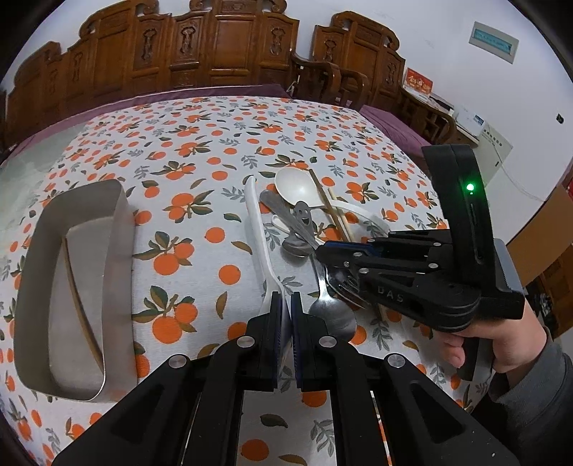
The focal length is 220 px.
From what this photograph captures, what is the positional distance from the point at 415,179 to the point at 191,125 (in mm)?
479

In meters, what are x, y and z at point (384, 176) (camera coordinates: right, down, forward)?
(0.184, -0.126, 0.370)

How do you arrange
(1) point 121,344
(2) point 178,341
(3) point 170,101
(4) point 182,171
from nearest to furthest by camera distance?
1. (1) point 121,344
2. (2) point 178,341
3. (4) point 182,171
4. (3) point 170,101

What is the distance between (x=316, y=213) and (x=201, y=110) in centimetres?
38.8

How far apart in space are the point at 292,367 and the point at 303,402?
3.1cm

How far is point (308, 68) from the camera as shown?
29.26 inches

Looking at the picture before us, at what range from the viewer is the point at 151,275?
180 millimetres

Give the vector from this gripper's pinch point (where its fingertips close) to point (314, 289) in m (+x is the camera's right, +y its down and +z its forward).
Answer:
(0.028, 0.008, 0.077)

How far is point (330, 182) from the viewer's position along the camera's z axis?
1.038 ft

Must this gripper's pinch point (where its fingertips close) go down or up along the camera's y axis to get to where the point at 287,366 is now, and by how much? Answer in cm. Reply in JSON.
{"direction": "down", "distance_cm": 6.4}

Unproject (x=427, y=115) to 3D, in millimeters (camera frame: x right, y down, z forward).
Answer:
(876, -795, 978)

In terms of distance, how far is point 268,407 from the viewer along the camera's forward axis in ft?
0.445

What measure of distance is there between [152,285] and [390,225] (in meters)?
0.303

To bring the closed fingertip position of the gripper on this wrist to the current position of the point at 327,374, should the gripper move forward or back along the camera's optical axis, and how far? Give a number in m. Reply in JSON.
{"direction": "back", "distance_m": 0.065}

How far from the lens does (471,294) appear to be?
90 millimetres

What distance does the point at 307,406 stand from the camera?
141 mm

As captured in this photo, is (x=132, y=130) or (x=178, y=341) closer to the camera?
(x=178, y=341)

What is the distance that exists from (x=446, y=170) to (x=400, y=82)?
1.657 m

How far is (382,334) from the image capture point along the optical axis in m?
0.190

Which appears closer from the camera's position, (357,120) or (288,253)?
(288,253)

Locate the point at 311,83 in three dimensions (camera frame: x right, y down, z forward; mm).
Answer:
(108, -673, 740)

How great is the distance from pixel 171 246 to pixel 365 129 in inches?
22.10

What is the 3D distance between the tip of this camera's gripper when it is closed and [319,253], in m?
0.089

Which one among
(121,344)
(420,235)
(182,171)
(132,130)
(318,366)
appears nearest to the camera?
(318,366)

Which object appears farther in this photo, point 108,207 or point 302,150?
point 302,150

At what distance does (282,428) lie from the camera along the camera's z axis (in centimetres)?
12.6

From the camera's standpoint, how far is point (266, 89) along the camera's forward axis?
3.025 feet
